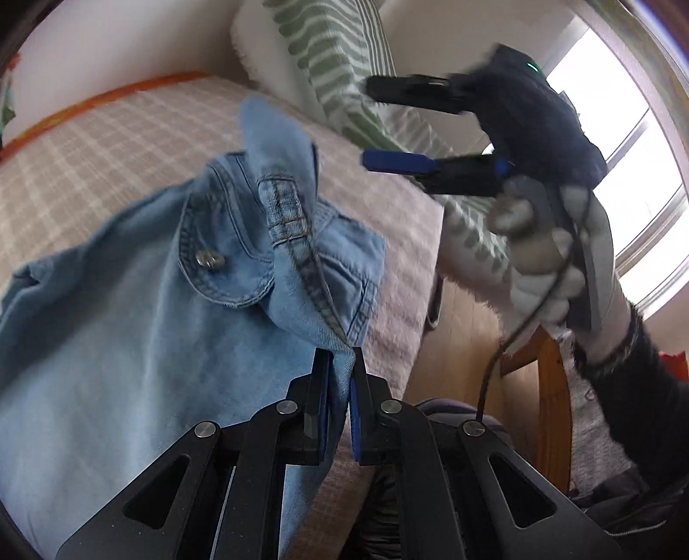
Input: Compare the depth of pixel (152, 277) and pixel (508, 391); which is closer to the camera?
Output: pixel (152, 277)
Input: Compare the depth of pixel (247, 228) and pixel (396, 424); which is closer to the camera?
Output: pixel (396, 424)
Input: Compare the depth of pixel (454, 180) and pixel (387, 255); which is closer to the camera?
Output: pixel (454, 180)
